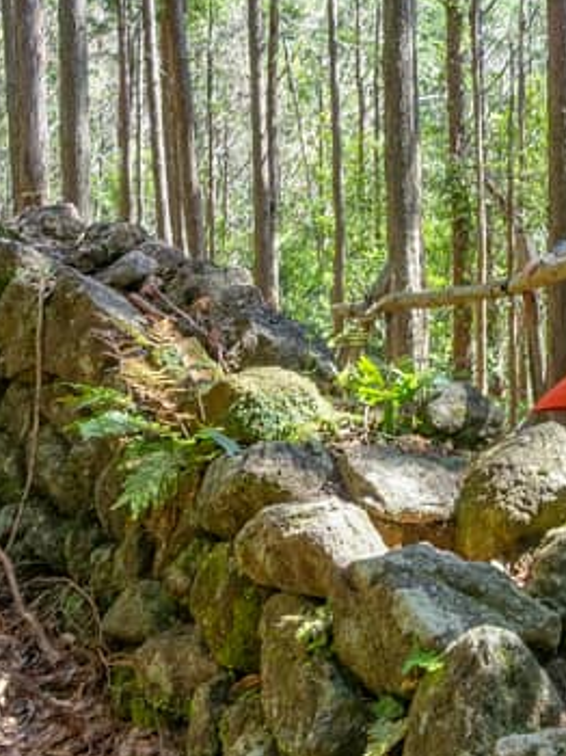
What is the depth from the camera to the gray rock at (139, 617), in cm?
451.6
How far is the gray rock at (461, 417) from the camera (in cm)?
476.6
